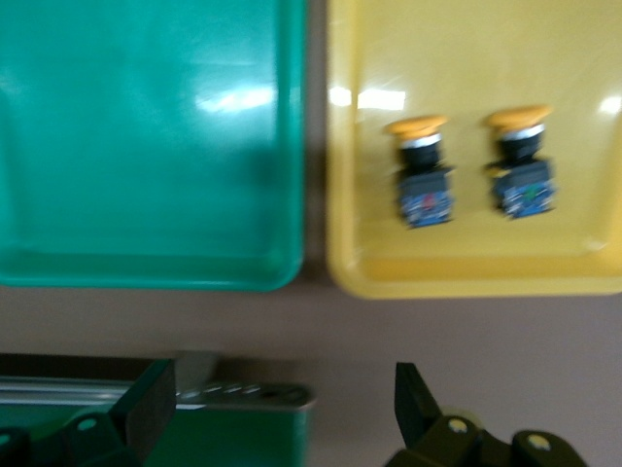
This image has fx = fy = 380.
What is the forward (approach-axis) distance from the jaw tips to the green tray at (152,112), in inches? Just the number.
5.3
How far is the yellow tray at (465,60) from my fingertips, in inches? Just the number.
9.9
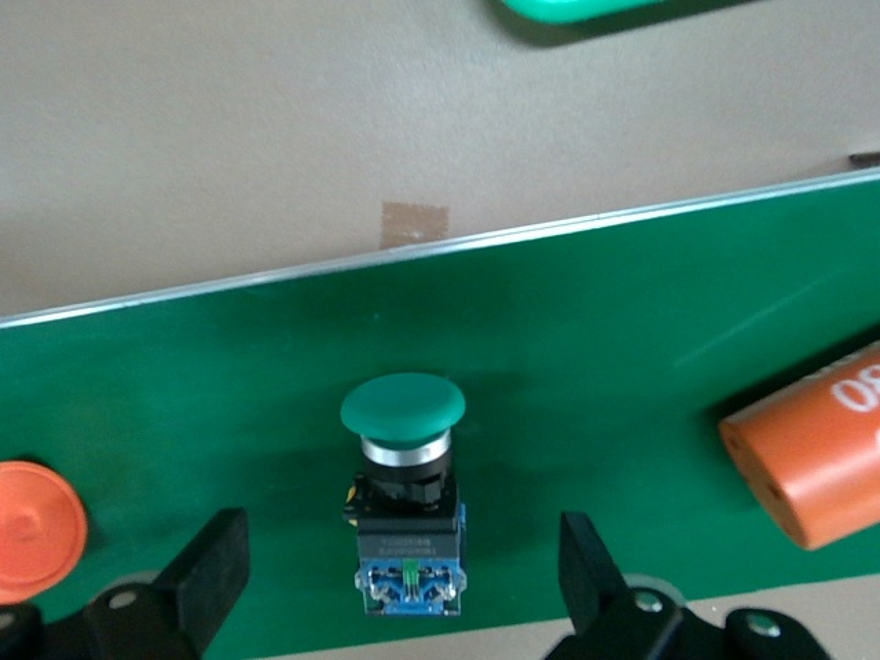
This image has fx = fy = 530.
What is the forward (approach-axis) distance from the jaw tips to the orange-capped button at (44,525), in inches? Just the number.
1.0
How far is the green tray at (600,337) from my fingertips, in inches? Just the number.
3.4
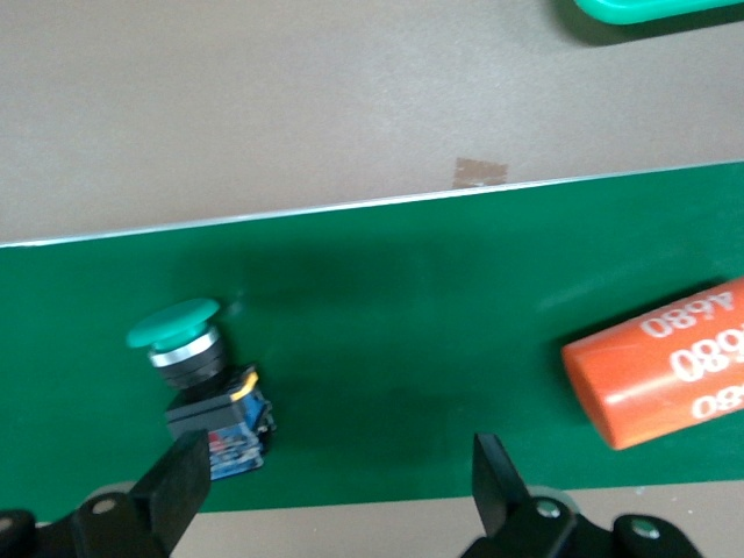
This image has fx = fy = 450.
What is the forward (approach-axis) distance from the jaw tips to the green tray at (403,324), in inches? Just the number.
1.7
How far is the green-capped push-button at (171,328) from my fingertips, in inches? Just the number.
3.6
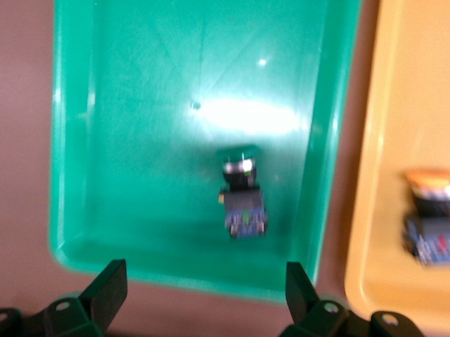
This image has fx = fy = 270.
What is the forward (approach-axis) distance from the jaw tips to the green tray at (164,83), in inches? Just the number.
4.1
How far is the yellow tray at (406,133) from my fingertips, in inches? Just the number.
8.2
